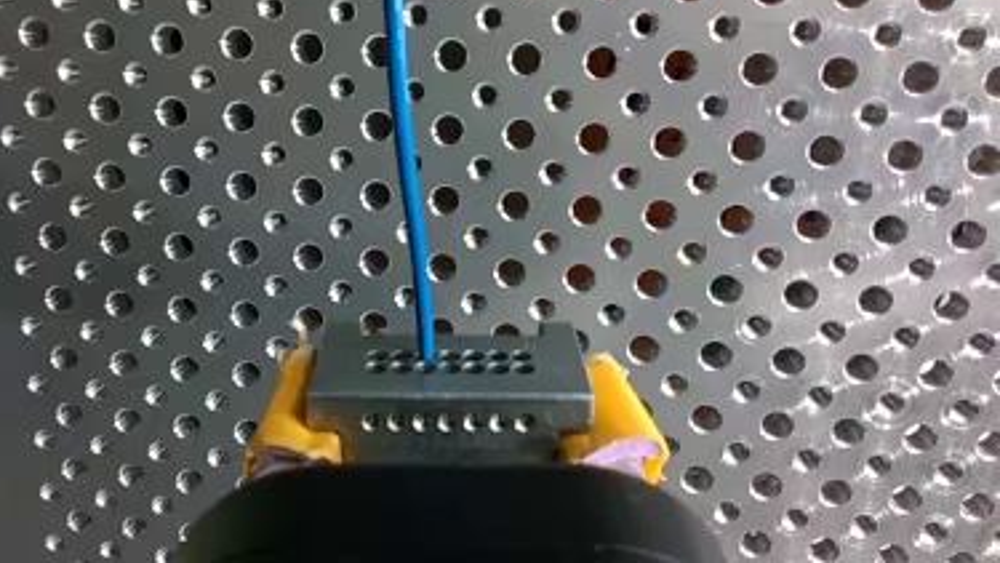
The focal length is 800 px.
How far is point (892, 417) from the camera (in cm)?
23.1
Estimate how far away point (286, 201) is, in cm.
23.5
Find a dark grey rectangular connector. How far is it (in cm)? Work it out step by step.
Position in the image: (484, 406)
Edge pixels: (310, 393), (590, 393)
Apparent size = 590 - 310 = 280 px
Physical size ~ 4.0 cm
Depth = focal length * physical size / apparent size = 800 * 4.0 / 280 = 11.4 cm
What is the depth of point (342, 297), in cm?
24.4
